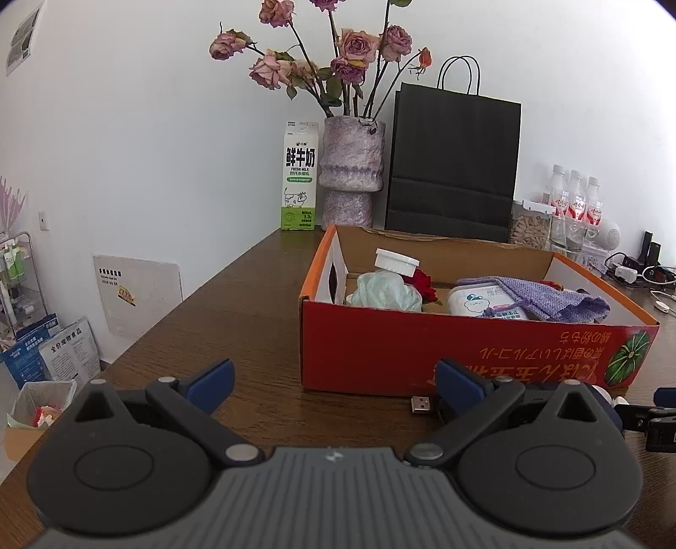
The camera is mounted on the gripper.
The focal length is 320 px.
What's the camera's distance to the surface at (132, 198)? 80.4 centimetres
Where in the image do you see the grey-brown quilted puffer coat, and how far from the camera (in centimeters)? no grey-brown quilted puffer coat in view
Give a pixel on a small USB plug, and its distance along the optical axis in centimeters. (421, 404), 20.0 centimetres
